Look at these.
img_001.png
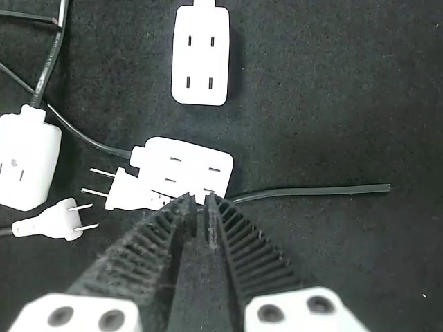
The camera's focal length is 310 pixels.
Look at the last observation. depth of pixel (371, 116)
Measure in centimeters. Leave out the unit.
18.2
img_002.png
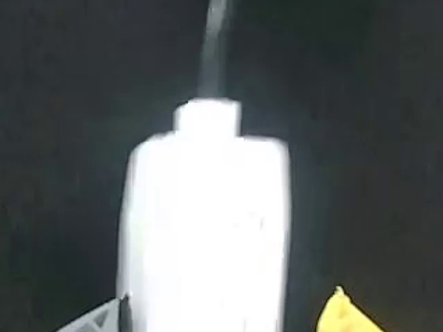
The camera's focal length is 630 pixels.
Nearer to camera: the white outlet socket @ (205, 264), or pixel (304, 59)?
white outlet socket @ (205, 264)
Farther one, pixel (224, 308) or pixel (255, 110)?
pixel (255, 110)
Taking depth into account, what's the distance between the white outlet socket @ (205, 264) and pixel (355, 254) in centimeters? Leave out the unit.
6.8
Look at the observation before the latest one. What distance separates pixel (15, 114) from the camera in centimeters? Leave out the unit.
18.7
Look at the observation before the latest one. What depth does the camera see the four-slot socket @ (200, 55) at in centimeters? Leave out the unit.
16.4
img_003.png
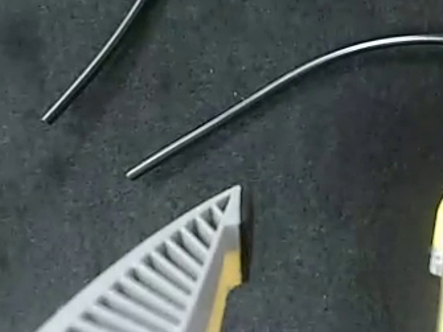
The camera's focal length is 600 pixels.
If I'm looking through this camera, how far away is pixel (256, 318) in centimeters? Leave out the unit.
17.1
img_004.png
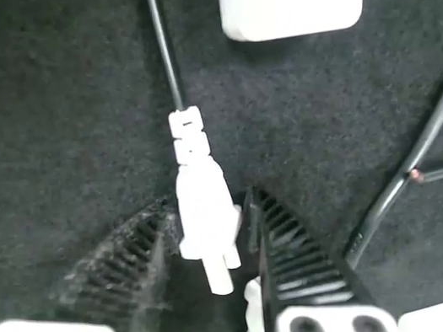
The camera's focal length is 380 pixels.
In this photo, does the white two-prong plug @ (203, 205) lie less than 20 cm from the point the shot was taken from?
Yep.
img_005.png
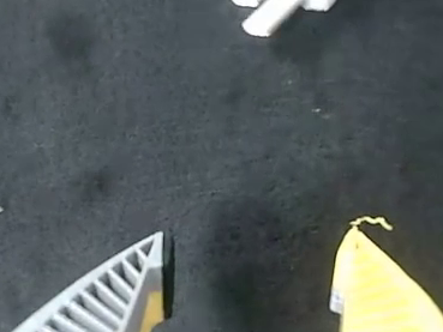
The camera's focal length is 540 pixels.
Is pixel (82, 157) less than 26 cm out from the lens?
Yep.
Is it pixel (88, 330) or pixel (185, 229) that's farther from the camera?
pixel (185, 229)
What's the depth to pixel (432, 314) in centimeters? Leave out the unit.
9.9
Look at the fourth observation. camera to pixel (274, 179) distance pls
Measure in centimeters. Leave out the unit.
12.3
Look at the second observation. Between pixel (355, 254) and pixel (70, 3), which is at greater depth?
pixel (355, 254)
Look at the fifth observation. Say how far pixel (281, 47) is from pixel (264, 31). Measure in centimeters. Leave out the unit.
0.7
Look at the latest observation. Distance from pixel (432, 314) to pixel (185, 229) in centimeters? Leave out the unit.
6.1
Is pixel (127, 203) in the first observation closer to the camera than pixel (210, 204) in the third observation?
Nope.
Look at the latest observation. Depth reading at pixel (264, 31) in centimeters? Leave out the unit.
13.1
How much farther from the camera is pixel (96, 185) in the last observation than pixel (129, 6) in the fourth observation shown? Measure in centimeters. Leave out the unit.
4.9
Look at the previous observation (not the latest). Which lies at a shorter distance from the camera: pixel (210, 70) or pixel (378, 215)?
pixel (210, 70)
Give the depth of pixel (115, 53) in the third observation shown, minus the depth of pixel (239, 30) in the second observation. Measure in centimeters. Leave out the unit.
2.9
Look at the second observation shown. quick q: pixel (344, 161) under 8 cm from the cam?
Nope.
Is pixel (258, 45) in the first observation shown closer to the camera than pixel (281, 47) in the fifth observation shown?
Nope.
